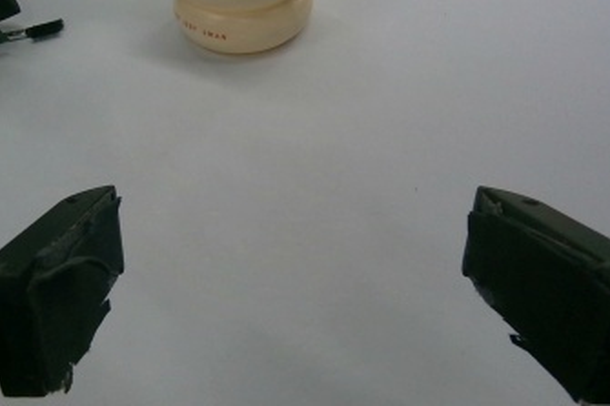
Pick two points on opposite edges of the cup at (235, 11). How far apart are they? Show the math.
Actual span ~ 9.4 cm
Opposite edges: (175, 11), (310, 11)
Span in the image = 310 - 175 = 135 px
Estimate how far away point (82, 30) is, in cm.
31.5
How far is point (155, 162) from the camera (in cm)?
23.0
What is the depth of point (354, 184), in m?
0.21
